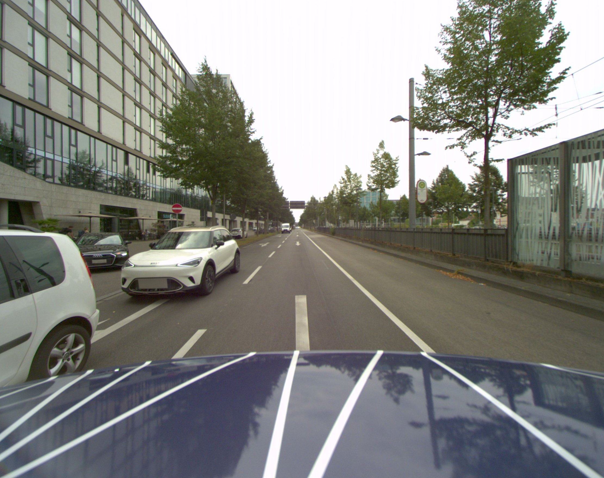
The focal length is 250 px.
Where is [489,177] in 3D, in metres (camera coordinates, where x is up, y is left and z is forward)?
(1.85, -5.60, 7.41)

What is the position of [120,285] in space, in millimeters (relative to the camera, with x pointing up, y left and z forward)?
(-943, 3755, 5070)

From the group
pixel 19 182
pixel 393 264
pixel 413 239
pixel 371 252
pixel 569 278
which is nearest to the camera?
pixel 569 278

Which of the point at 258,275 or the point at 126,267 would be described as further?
the point at 258,275

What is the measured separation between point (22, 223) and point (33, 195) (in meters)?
2.68

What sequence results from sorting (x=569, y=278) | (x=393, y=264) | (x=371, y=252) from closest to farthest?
(x=569, y=278), (x=393, y=264), (x=371, y=252)

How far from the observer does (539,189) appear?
5.44m

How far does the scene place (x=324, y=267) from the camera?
10.1 metres

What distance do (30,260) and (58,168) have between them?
81.0 ft

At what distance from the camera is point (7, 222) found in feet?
53.5

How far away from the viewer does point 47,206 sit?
18.2 meters

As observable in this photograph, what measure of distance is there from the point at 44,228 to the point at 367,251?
23.0 metres

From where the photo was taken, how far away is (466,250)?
25.8 ft

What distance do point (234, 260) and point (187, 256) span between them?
2.50 meters

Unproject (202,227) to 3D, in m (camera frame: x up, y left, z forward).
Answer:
(2.29, 19.72, 48.13)

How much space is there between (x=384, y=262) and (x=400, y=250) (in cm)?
173

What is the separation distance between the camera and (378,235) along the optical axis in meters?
16.3

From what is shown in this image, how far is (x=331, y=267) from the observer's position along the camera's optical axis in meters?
10.00

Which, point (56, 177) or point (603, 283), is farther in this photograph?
point (56, 177)

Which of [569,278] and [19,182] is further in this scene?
[19,182]

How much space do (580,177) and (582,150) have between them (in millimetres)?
509

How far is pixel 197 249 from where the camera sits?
800 cm

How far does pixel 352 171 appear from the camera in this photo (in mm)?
26853
